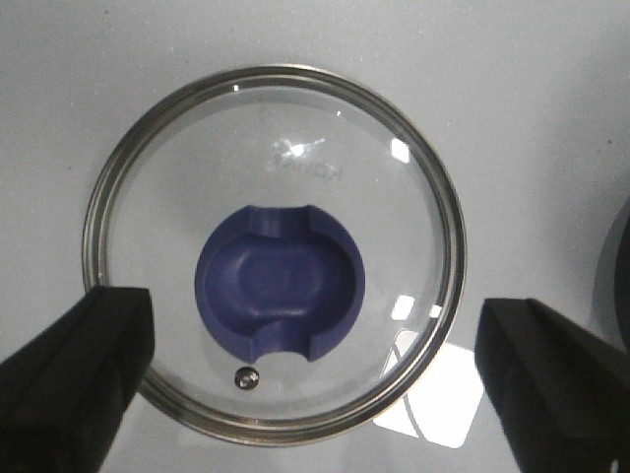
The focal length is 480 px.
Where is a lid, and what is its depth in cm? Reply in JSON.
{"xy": [283, 212], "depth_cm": 17.5}
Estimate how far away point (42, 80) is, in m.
0.22
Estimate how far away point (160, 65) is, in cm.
22.2
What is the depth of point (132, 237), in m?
0.23
